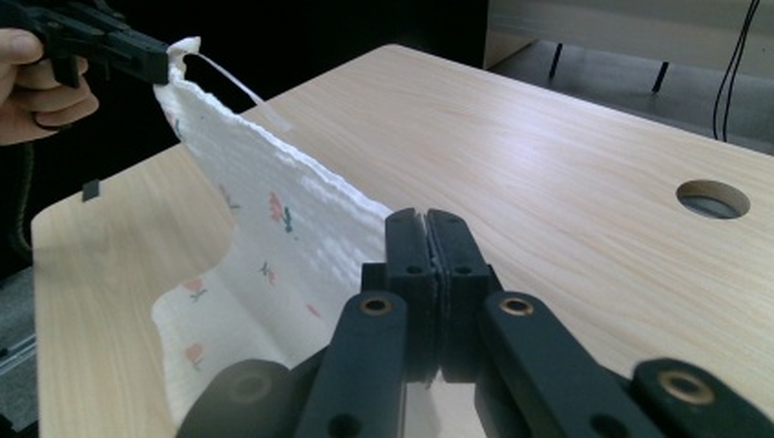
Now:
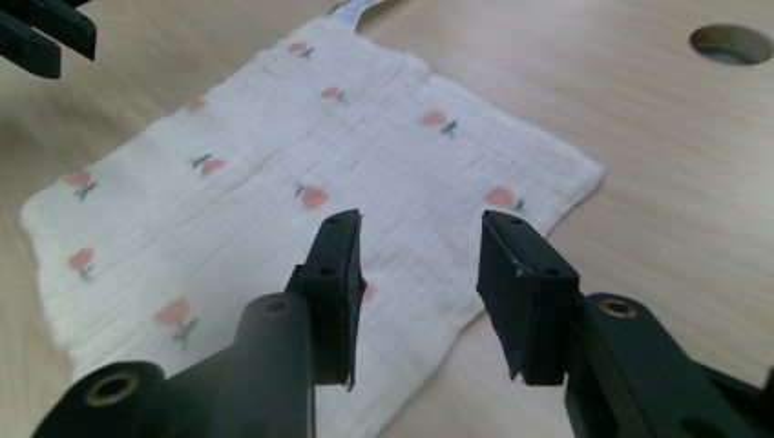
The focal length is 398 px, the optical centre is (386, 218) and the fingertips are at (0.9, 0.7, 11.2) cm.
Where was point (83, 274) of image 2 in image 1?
[194, 365]
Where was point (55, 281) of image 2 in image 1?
[176, 368]
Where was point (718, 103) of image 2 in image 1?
[698, 251]
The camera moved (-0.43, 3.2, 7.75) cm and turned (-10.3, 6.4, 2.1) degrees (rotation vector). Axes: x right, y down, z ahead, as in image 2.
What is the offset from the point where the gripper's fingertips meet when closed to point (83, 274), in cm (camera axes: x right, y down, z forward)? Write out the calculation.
In image 1: (194, 365)
Lens distortion: small
Without the rotation = (194, 365) rotated by (10.3, -6.4, -2.1) degrees = (152, 302)
Parallax in x = 152 - 83 = 69 px
Pixels from centre = 152 - 386 = -234 px
Depth = (focal length × move right - pixels from centre × move ahead) / parallax = (398 × (-0.43) - (-234) × 7.75) / 69 = (-171.14 - (-1813.5)) / 69 = 1642.36 / 69 = 23.8 cm
Right of the camera ≈ -18.3 cm
Down from the camera ≈ 3.4 cm
From the fingertips = (right, down, depth) - fingertips = (-18.3, 3.4, 23.8) - (0.9, 0.7, 11.2) = (-19.2, 2.7, 12.6) cm
If I closed now, would that point be between the fingertips? no
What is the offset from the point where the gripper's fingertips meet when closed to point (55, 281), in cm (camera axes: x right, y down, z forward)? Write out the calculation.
In image 1: (176, 368)
Lens distortion: small
Without the rotation = (176, 368) rotated by (10.3, -6.4, -2.1) degrees = (133, 306)
Parallax in x = 133 - 55 = 78 px
Pixels from centre = 133 - 386 = -253 px
Depth = (focal length × move right - pixels from centre × move ahead) / parallax = (398 × (-0.43) - (-253) × 7.75) / 78 = (-171.14 - (-1960.75)) / 78 = 1789.61 / 78 = 22.9 cm
Right of the camera ≈ -19.2 cm
Down from the camera ≈ 3.7 cm
From the fingertips = (right, down, depth) - fingertips = (-19.2, 3.7, 22.9) - (0.9, 0.7, 11.2) = (-20.1, 3.0, 11.7) cm
If I closed now, would that point be between the fingertips? no
